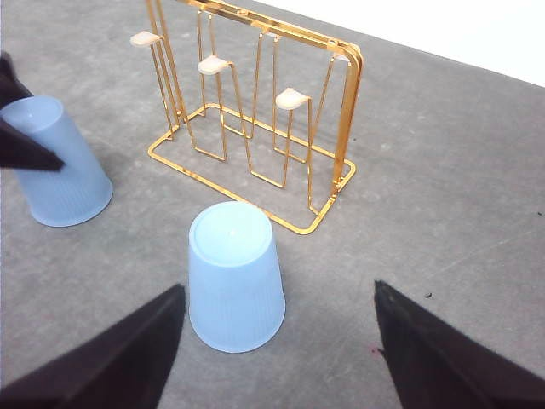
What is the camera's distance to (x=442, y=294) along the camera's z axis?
35.6 cm

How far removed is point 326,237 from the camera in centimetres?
39.4

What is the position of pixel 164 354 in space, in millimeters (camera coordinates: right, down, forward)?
(-31, 41, 105)

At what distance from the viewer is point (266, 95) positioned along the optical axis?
0.559 metres

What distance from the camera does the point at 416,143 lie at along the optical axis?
49.7 cm

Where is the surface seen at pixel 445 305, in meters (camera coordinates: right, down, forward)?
(0.150, 0.092, 0.349)

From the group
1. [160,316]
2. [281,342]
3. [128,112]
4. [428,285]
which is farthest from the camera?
[128,112]

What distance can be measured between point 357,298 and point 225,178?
200 millimetres

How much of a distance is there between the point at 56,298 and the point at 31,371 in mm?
62

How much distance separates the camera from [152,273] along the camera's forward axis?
0.359 m

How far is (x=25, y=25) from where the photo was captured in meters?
0.671

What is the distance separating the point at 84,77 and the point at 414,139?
0.478m

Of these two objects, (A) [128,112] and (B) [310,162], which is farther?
(A) [128,112]

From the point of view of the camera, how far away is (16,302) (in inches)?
13.21

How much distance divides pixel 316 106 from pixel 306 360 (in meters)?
0.352

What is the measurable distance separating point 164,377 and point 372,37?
2.315 ft

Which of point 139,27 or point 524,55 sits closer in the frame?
point 524,55

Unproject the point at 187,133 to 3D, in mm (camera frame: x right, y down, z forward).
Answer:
(-119, -90, 496)

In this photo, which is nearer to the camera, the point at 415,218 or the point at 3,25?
the point at 415,218

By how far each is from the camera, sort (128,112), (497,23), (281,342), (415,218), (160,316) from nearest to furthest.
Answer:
(160,316), (281,342), (415,218), (128,112), (497,23)

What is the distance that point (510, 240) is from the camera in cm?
40.0

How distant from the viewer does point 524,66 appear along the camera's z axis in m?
0.598

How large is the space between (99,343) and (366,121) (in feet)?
1.606
